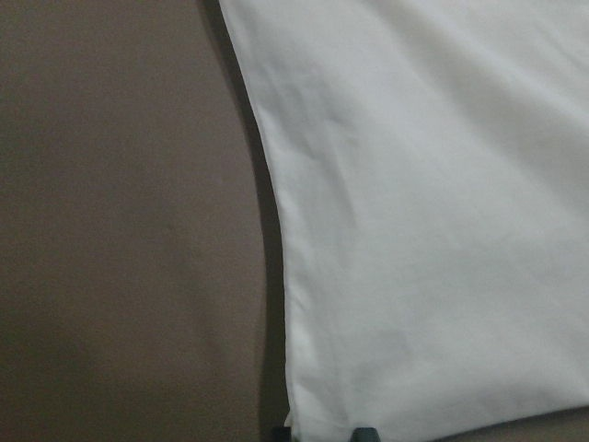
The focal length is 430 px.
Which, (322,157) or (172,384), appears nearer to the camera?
(172,384)

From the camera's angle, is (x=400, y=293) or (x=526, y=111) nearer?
(x=400, y=293)

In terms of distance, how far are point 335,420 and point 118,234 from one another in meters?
0.108

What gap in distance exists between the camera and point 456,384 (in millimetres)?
173

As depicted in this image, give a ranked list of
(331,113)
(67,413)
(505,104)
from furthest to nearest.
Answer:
(505,104) → (331,113) → (67,413)

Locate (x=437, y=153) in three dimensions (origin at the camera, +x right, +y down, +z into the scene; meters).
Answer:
(0.067, -0.033, 0.200)

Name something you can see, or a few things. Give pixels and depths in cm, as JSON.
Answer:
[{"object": "shirt", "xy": [433, 229], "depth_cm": 19.0}]

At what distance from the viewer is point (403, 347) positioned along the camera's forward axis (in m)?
0.173

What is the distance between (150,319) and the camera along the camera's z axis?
15.9 cm

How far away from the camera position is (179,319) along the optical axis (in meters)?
0.161

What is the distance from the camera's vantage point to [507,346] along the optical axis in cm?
18.3

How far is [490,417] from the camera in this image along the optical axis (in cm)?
17.5

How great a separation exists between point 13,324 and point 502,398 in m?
0.190

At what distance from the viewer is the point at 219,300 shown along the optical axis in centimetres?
16.6

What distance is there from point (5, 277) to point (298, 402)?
0.115 meters

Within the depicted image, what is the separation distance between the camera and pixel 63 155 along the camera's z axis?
0.167m

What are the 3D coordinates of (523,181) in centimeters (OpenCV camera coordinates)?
(11.0, -2.0, 20.6)

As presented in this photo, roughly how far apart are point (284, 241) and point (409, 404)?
81 millimetres
